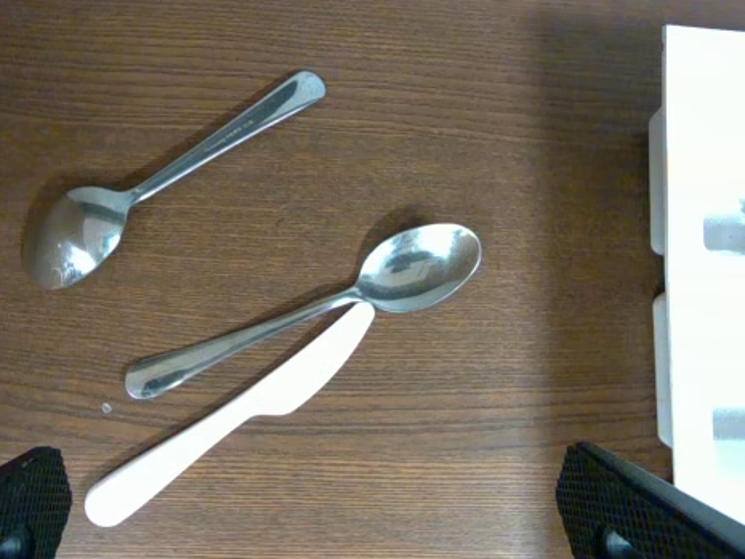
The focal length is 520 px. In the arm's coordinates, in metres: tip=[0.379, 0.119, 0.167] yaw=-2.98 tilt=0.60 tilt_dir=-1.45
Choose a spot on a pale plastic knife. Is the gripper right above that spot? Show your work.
Pale plastic knife: pixel (274, 398)
Where the gripper would land: (305, 401)
Offset right in the image ≈ -0.016 m
Offset up in the image ≈ 0.003 m
Image right, in the arm's axes = (cos(yaw), sin(yaw)) = (cos(-2.98), sin(-2.98)) = (-0.987, -0.161)
Image up, in the arm's axes = (-sin(yaw), cos(yaw)) = (0.161, -0.987)
Move = offset right × image right + offset up × image up = -0.016 × (-0.987, -0.161) + 0.003 × (0.161, -0.987) = (0.016, 0.000) m
Target = tip + move = (0.379, 0.119) + (0.016, 0.000) = (0.395, 0.119) m
Length of the move = √(0.016² + 0.000²) = 0.016 m
Lined up (within 0.02 m)? 0.016 < 0.02, so yes
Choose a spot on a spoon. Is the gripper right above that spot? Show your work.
Spoon: pixel (423, 261)
Where the gripper would land: (305, 401)
Offset right in the image ≈ 0.063 m
Offset up in the image ≈ 0.074 m
Image right, in the arm's axes = (cos(yaw), sin(yaw)) = (cos(-2.98), sin(-2.98)) = (-0.987, -0.161)
Image up, in the arm's axes = (-sin(yaw), cos(yaw)) = (0.161, -0.987)
Move = offset right × image right + offset up × image up = 0.063 × (-0.987, -0.161) + 0.074 × (0.161, -0.987) = (-0.050, -0.083) m
Target = tip + move = (0.379, 0.119) + (-0.050, -0.083) = (0.329, 0.036) m
Length of the move = √((-0.050)² + (-0.083)²) = 0.097 m
Lined up (within 0.02 m)? 0.097 ≥ 0.02, so no
